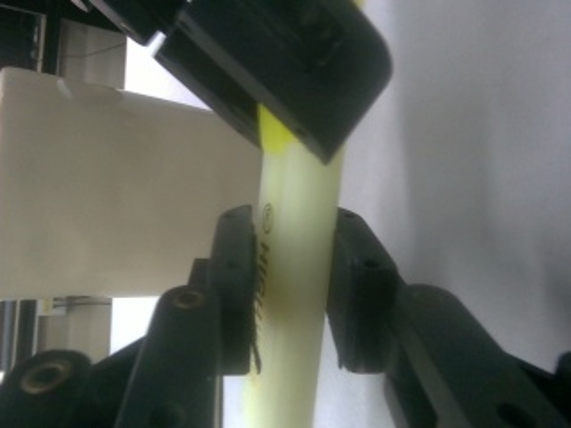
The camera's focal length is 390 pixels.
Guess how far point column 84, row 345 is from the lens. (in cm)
134.3 centimetres
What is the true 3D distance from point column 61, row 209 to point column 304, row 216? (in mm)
90 millimetres
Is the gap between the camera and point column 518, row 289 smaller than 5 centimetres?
no
